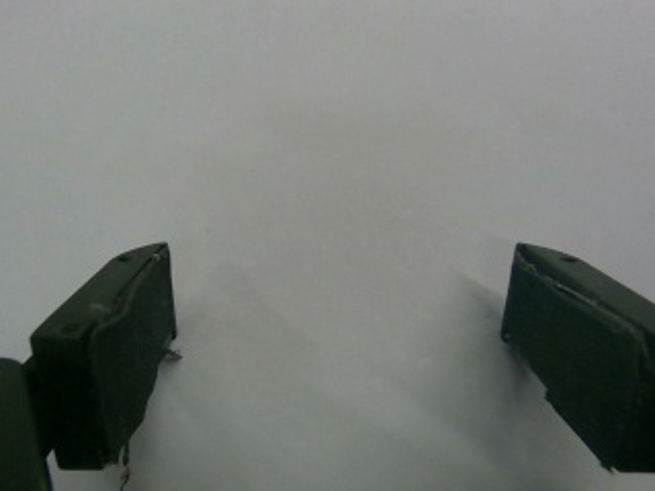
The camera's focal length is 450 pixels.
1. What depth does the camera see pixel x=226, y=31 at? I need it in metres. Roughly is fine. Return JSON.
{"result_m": 0.16}
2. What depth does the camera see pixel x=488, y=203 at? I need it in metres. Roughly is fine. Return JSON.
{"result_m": 0.13}
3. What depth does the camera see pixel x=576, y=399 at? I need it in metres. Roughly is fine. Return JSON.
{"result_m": 0.07}
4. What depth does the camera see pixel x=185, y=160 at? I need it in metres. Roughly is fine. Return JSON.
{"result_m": 0.13}
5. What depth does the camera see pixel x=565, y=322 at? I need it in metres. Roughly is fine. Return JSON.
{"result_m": 0.08}
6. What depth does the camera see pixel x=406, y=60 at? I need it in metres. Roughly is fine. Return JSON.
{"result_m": 0.15}
